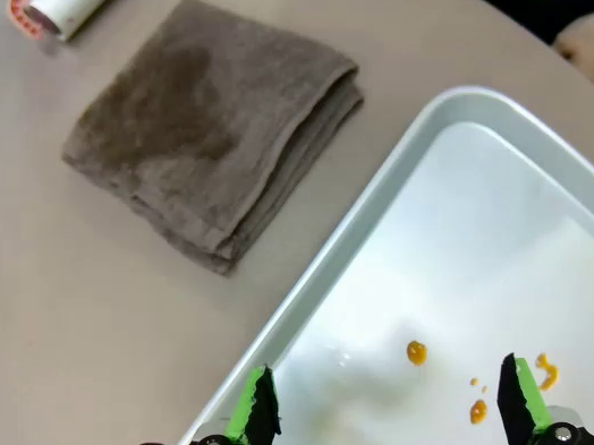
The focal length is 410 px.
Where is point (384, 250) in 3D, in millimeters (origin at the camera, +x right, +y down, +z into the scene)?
(53, 17, 247)

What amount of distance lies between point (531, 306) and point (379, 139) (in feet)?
0.48

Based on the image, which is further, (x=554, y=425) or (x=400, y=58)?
(x=400, y=58)

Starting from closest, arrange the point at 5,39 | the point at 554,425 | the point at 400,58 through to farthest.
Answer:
the point at 554,425
the point at 400,58
the point at 5,39

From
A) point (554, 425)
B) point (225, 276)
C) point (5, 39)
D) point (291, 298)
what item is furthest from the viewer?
point (5, 39)

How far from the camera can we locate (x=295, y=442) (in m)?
0.22

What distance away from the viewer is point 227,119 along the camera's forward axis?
0.26 m

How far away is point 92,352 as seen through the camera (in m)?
0.24

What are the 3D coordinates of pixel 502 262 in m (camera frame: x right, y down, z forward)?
(0.132, 0.024, 0.242)

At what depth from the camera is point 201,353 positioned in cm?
23.6

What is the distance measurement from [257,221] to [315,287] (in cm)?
5.4

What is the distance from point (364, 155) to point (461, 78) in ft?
0.33

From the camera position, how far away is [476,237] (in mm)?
246

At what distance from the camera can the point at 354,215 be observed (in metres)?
0.23

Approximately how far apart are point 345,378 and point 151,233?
151 mm

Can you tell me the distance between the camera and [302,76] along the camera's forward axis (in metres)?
0.25

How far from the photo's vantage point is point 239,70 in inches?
10.35

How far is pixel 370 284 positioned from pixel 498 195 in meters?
0.11

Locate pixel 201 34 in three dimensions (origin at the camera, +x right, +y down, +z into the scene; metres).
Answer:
(-0.069, -0.136, 0.273)

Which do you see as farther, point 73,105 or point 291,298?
point 73,105

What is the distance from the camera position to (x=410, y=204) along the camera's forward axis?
25.3 centimetres

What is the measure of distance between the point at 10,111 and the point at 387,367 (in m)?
0.35

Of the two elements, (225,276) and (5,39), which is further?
(5,39)
